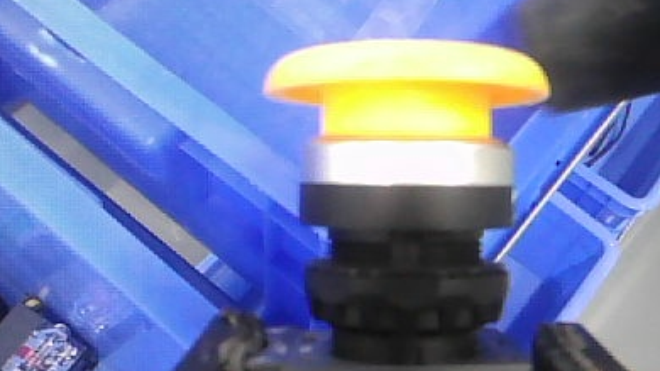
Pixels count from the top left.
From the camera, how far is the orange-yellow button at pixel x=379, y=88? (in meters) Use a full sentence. Seen from the camera, the orange-yellow button at pixel x=379, y=88 lies at a depth of 0.110 m.
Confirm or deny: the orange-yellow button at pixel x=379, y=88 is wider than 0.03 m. nope
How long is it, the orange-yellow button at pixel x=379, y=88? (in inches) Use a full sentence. The estimated length of the orange-yellow button at pixel x=379, y=88 is 1.5 in.
